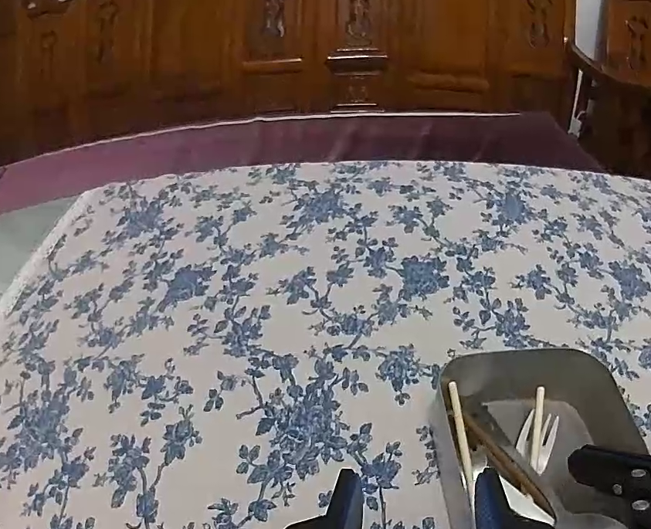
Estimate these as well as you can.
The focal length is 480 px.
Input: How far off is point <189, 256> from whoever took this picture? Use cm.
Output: 50.2 cm
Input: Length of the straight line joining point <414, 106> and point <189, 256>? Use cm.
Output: 91.5 cm
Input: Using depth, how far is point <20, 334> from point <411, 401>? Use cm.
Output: 40.6 cm
